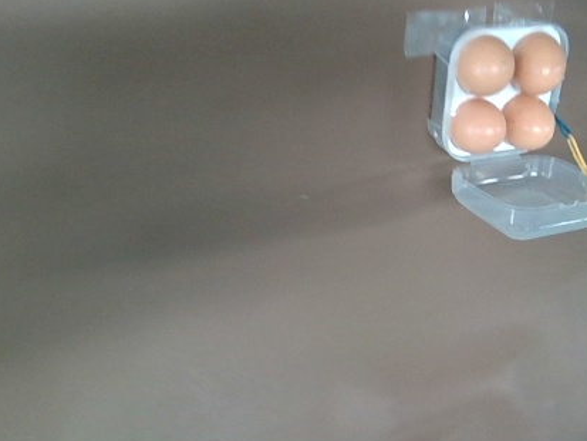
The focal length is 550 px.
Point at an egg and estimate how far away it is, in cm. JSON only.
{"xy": [485, 73], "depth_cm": 41.3}
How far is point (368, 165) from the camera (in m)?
0.465
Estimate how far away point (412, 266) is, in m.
0.551
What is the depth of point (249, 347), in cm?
53.0
